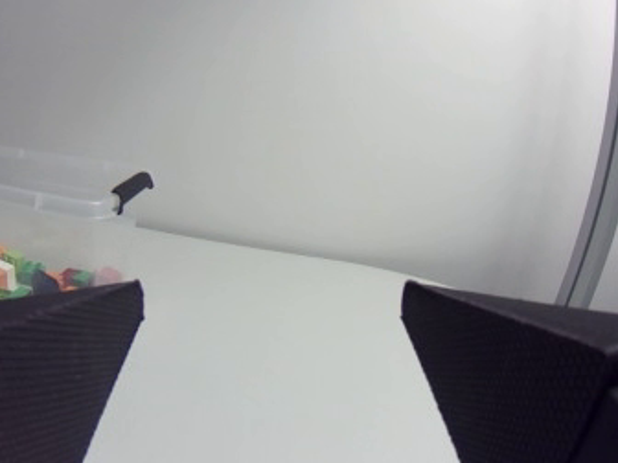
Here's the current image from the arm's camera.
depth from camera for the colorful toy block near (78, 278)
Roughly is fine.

383 mm or so.

